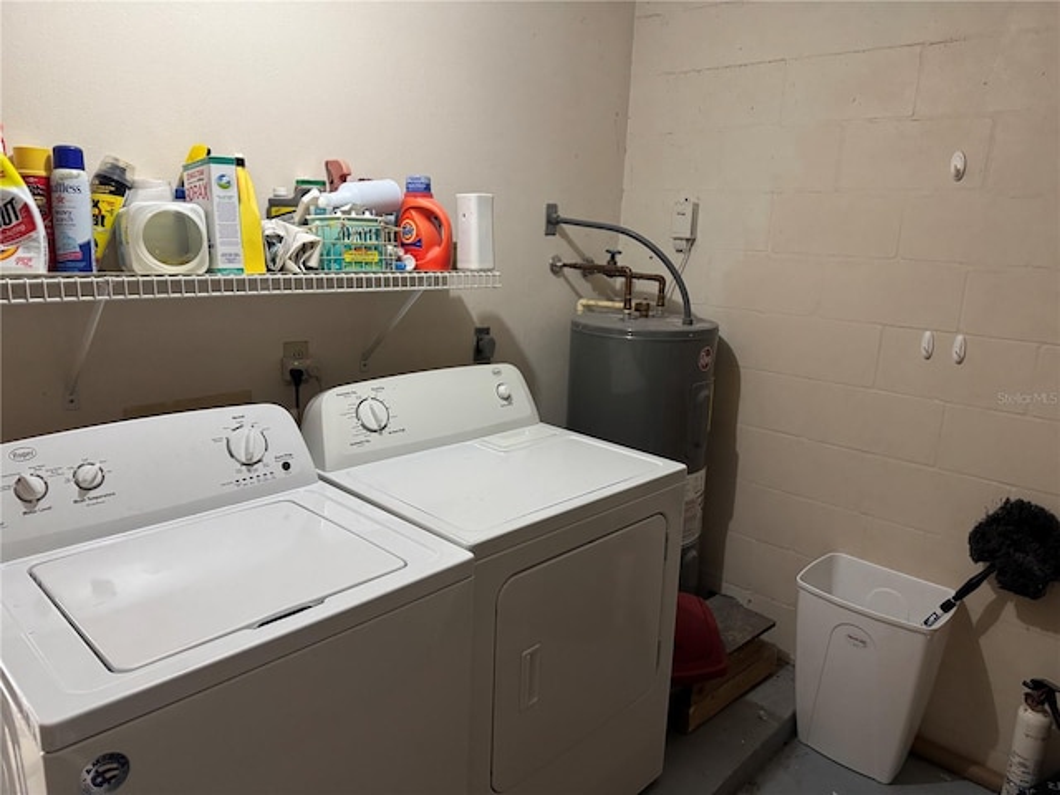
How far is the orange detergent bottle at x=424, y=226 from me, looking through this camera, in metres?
That's 2.198 metres.
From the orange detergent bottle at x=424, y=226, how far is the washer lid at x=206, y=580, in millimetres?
My estimate is 927 millimetres.
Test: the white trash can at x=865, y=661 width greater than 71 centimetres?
nope
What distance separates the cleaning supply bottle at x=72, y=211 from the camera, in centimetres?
Estimated at 170.9 centimetres.
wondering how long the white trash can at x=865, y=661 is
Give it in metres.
I make the white trash can at x=865, y=661 about 0.526 metres.
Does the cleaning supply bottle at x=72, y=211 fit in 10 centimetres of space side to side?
yep
